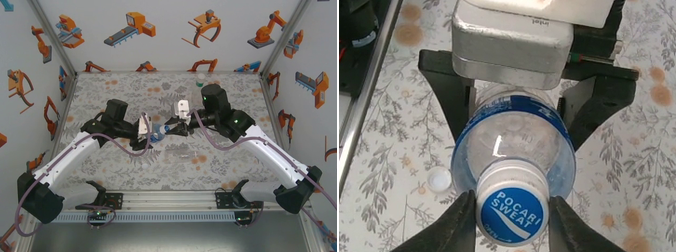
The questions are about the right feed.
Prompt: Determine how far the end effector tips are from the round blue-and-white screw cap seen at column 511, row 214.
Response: Close to 1.0 cm.

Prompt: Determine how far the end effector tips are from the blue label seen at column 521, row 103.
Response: Close to 5.6 cm.

